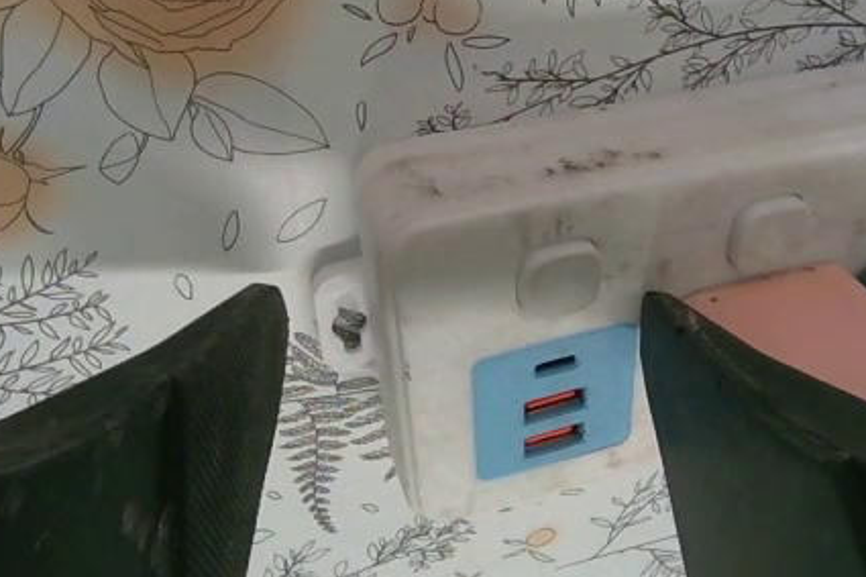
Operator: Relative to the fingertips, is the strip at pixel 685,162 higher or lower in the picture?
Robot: The strip at pixel 685,162 is higher in the picture.
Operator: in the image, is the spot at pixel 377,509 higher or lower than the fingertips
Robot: The spot at pixel 377,509 is lower in the image.
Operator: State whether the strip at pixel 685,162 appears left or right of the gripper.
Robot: Confirmed: right.
